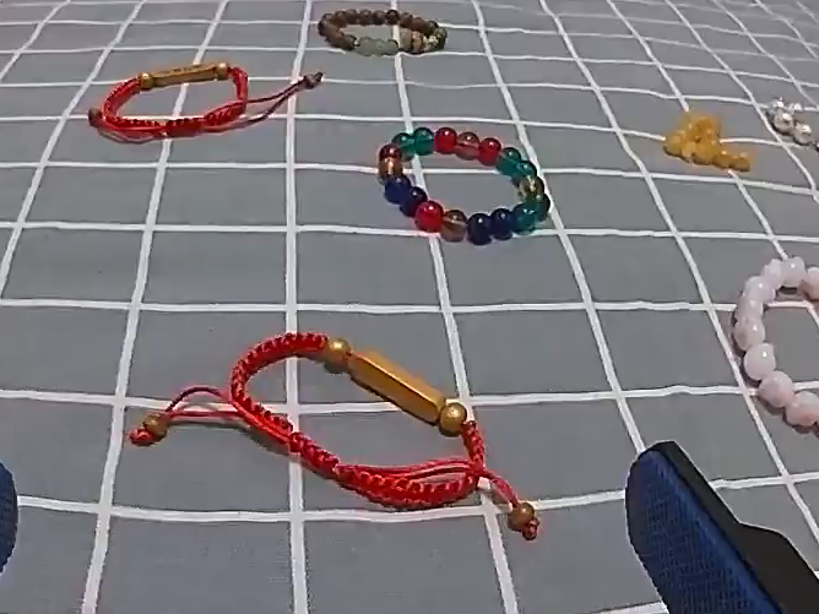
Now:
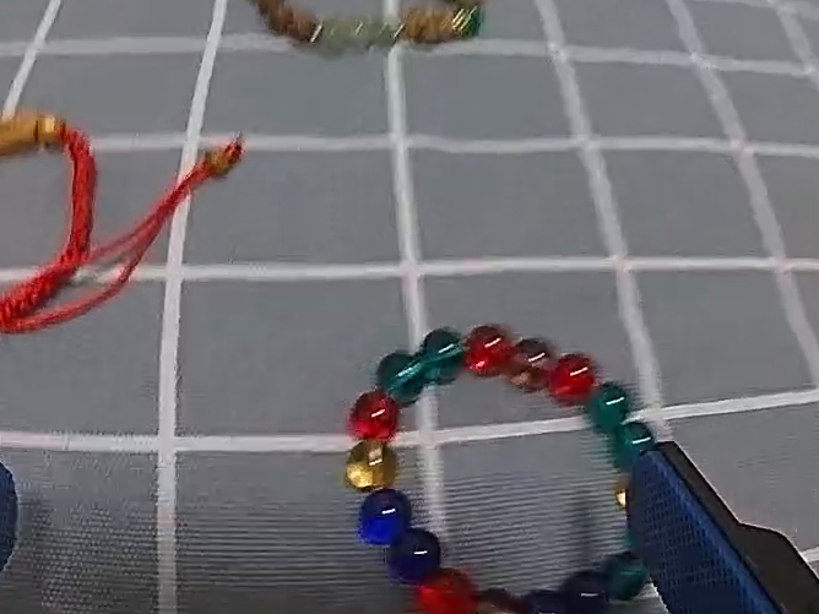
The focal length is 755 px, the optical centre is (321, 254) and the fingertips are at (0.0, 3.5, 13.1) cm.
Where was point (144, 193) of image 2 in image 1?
[273, 90]
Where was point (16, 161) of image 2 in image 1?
[202, 82]
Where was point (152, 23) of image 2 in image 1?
[268, 41]
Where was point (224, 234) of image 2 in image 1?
[314, 107]
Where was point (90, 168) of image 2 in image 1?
[244, 82]
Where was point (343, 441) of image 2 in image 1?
[376, 166]
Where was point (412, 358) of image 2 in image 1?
[408, 136]
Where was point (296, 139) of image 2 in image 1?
[348, 80]
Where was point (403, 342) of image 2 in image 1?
[404, 139]
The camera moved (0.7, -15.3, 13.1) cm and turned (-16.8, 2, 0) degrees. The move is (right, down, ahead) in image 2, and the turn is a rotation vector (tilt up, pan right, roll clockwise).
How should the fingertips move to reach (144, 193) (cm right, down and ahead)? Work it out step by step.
In image 1: (273, 90)
Lens distortion: small
With the camera's turn undone = (273, 90) rotated by (16.8, -2, 0) degrees = (239, -166)
Shift in y = -166 − 193 = -359 px
Pixels from centre = -166 − 254 = -420 px
Depth = (focal length × move down − pixels from centre × move ahead) ÷ shift = (755 × (-15.3) − (-420) × 13.1) ÷ (-359) = (-11551.5 − (-5502)) ÷ (-359) = -6049.5 ÷ (-359) = 16.9 cm
Right of the camera = (x − centre x) × depth ÷ focal length = (144 − 321) × 16.9 ÷ 755 = -4.0 cm
Down from the camera = (y − centre y) × depth ÷ focal length = (193 − 254) × 16.9 ÷ 755 = -1.4 cm
Offset = (right, down, depth) − fingertips = (-4.0, -1.4, 16.9) − (0.0, 3.5, 13.1) = (-4.0, -4.9, 3.8) cm
Would the fingertips close on that exact spot? no
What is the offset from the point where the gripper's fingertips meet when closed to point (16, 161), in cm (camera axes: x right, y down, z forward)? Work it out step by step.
In image 1: (202, 82)
Lens distortion: large, but it has little effect on this depth
With the camera's turn undone = (202, 82) rotated by (16.8, -2, 0) degrees = (158, -178)
Shift in y = -178 − 161 = -339 px
Pixels from centre = -178 − 254 = -432 px
Depth = (focal length × move down − pixels from centre × move ahead) ÷ shift = (755 × (-15.3) − (-432) × 13.1) ÷ (-339) = (-11551.5 − (-5659.2)) ÷ (-339) = -5892.3 ÷ (-339) = 17.4 cm
Right of the camera ≈ -7.5 cm
Down from the camera ≈ -2.3 cm
Offset = (right, down, depth) − fingertips = (-7.5, -2.3, 17.4) − (0.0, 3.5, 13.1) = (-7.5, -5.8, 4.3) cm
Would the fingertips close on that exact spot? no
